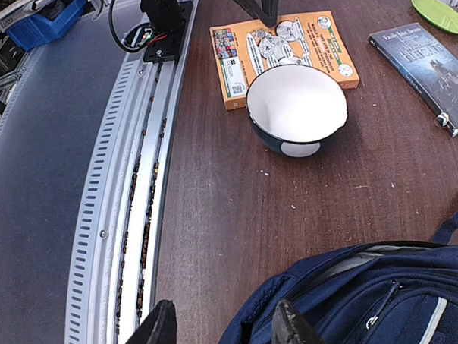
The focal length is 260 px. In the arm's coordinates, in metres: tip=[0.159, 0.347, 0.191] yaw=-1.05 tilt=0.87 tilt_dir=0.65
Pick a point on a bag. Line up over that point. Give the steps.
Bag: pixel (379, 300)
Going straight down, the gripper lands at: (247, 296)
Error right in the picture ≈ 0.110 m
Error up in the picture ≈ -0.013 m
Picture right, in the arm's axes = (cos(yaw), sin(yaw)) = (cos(-1.05), sin(-1.05)) = (0.498, -0.867)
Picture up, in the arm's axes = (-sin(yaw), cos(yaw)) = (0.867, 0.498)
Move = error right × picture right + error up × picture up = 0.110 × (0.498, -0.867) + (-0.013) × (0.867, 0.498) = (0.044, -0.102) m
Goal = tip + move = (0.159, 0.347) + (0.044, -0.102) = (0.203, 0.245) m
Length of the move = √(0.044² + (-0.102)²) = 0.111 m
Lined up before the move (within 0.02 m)? 0.111 ≥ 0.02, so no
